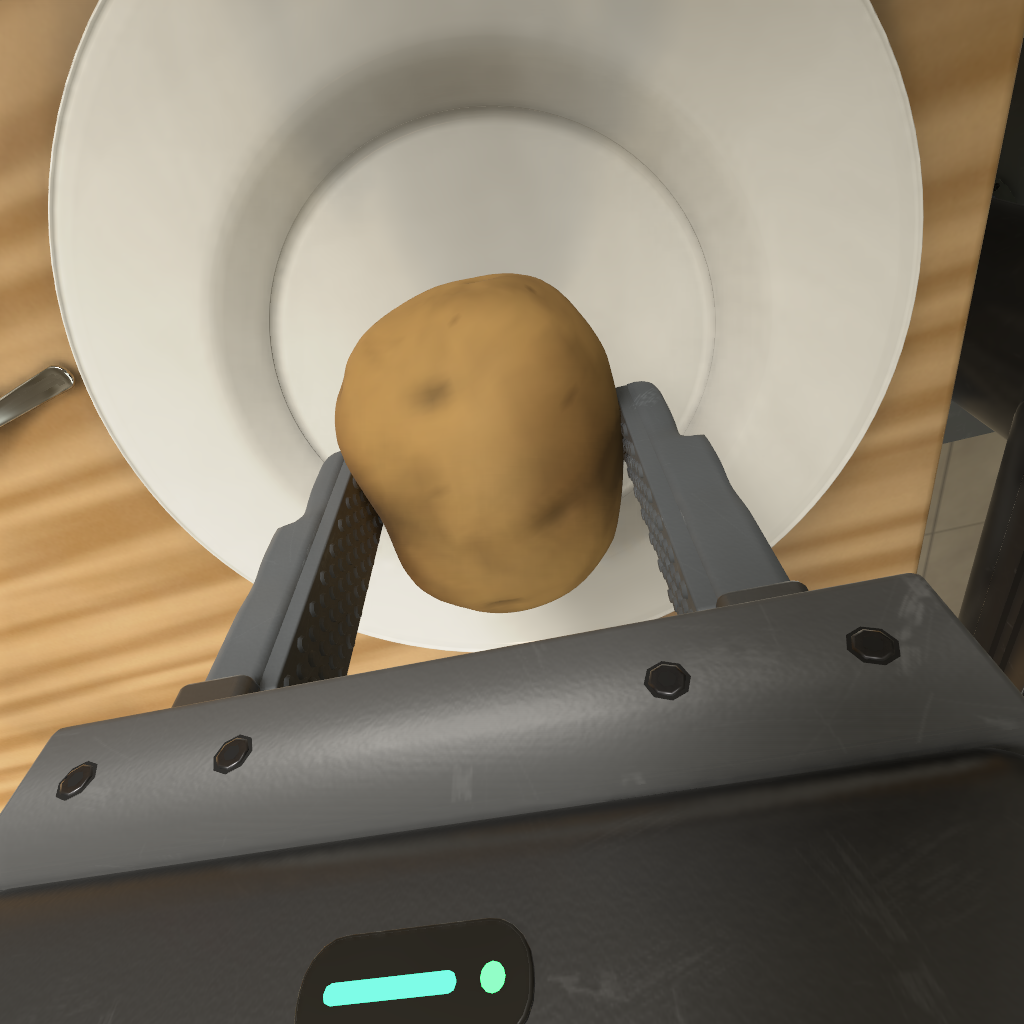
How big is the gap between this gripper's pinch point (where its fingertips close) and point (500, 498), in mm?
37

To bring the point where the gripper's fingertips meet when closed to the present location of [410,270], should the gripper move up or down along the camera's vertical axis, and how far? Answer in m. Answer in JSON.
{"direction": "up", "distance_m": 0.063}

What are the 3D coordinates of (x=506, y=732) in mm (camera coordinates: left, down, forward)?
(1, 23, 61)

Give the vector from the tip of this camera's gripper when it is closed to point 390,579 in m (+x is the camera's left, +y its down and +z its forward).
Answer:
(0.048, 0.046, 0.100)

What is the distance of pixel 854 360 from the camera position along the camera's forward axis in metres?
0.195

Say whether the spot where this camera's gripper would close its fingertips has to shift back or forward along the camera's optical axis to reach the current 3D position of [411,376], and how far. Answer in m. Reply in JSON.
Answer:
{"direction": "back", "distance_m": 0.041}

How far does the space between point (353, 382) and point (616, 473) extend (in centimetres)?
6.3

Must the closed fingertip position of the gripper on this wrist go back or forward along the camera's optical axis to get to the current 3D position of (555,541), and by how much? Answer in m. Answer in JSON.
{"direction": "back", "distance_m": 0.021}

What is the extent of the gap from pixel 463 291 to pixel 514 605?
0.079m

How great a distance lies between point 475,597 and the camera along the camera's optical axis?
0.149 m

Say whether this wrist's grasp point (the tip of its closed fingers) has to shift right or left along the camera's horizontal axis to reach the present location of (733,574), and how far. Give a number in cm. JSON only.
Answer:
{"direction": "right", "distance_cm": 3.8}

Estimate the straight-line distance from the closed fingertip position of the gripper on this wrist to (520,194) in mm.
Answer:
84

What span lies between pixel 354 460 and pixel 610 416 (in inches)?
2.24

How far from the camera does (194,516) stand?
225 mm

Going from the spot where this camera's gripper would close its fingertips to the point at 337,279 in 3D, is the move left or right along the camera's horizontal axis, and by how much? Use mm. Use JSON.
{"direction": "left", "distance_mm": 52}

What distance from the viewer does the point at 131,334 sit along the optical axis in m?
0.184

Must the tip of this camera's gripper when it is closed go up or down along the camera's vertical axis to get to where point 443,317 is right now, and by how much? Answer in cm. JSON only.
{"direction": "up", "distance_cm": 2.1}

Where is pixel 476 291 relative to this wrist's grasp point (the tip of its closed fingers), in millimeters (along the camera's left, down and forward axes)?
(2, -27, -40)

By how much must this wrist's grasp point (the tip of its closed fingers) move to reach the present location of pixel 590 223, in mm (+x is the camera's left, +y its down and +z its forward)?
(-30, -74, 30)

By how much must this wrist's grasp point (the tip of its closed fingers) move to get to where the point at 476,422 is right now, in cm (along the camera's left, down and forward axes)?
(0.2, -0.1, -4.2)
